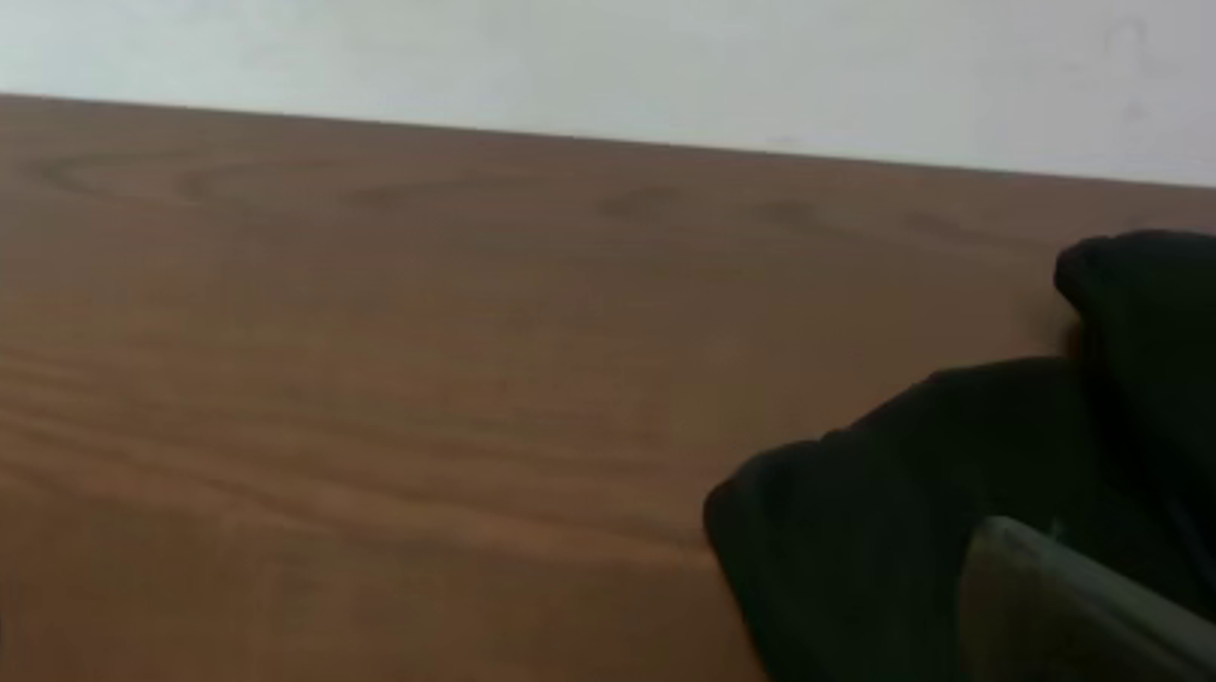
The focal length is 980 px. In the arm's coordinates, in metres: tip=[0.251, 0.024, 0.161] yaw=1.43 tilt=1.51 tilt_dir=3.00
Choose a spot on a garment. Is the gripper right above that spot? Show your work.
Garment: at (1211, 451)
Where the gripper would land: below the image
Error right in the image ≈ 0.248 m
Error up in the image ≈ 0.192 m
Image right, in the arm's axes = (cos(yaw), sin(yaw)) = (cos(1.43), sin(1.43)) = (0.140, 0.990)
Image up, in the arm's axes = (-sin(yaw), cos(yaw)) = (-0.990, 0.140)
Move = error right × image right + error up × image up = 0.248 × (0.140, 0.990) + 0.192 × (-0.990, 0.140) = (-0.155, 0.272) m
Target = tip + move = (0.251, 0.024) + (-0.155, 0.272) = (0.096, 0.296) m
Length of the move = √((-0.155)² + 0.272²) = 0.313 m
Lined up (within 0.02 m)? 0.313 ≥ 0.02, so no
